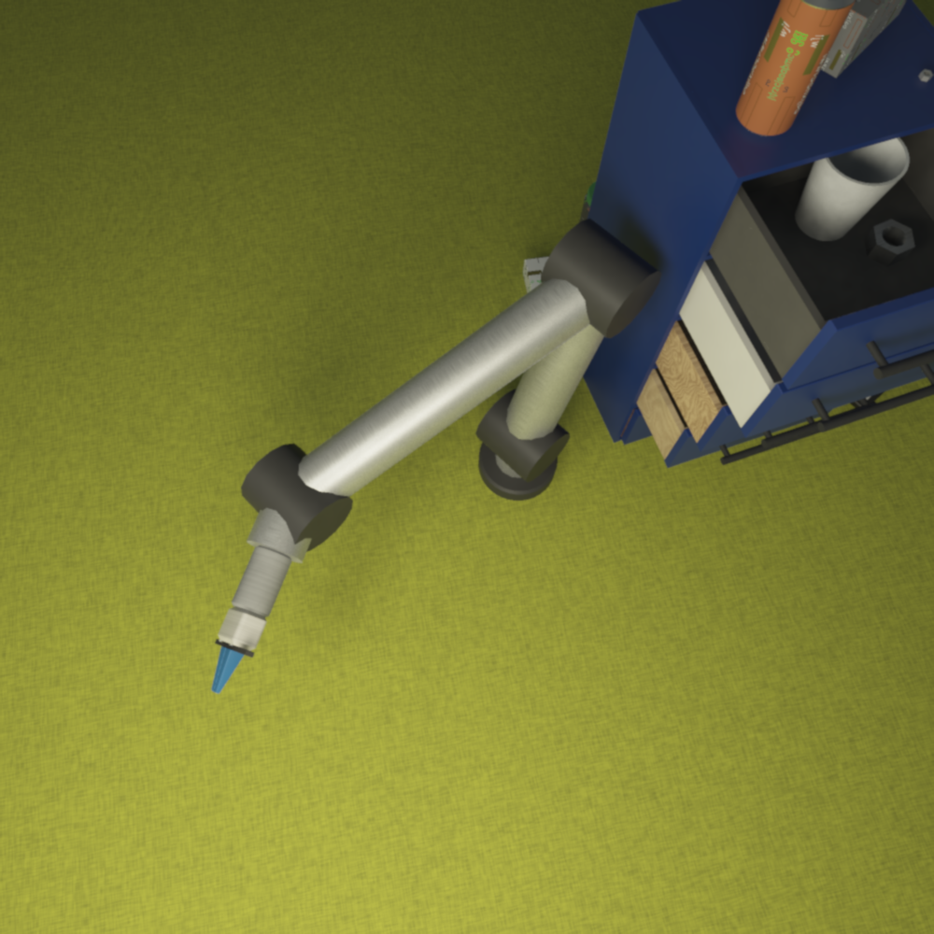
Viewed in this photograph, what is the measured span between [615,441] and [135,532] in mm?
741

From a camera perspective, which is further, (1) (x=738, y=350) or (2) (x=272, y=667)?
(2) (x=272, y=667)

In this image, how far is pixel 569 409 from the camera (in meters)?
1.256

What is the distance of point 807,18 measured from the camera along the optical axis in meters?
0.610

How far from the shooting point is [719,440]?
954 mm

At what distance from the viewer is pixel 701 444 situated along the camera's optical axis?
3.152ft

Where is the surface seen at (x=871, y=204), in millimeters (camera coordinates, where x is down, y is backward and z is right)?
(-254, -757, 391)

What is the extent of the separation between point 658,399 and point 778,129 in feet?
1.317

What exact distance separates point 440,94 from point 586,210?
0.451 metres

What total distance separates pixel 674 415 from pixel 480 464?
0.994 feet

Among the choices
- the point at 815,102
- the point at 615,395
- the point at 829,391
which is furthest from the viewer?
the point at 615,395

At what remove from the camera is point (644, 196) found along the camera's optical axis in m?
0.881

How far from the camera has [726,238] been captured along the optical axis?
0.773 metres

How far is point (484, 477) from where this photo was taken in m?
1.184

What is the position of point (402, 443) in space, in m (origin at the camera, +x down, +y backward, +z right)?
(-0.027, -0.901, -0.075)

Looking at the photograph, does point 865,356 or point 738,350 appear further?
point 738,350

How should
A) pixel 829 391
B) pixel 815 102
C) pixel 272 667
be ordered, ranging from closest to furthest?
pixel 815 102 → pixel 829 391 → pixel 272 667

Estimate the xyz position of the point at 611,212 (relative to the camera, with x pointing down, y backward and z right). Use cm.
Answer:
(-31.8, -97.9, 18.0)

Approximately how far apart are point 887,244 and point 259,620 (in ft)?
2.545

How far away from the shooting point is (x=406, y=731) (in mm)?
1064

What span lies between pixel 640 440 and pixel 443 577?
14.98 inches

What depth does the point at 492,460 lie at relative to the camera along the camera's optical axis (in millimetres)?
1181

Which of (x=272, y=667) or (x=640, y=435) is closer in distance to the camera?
(x=272, y=667)
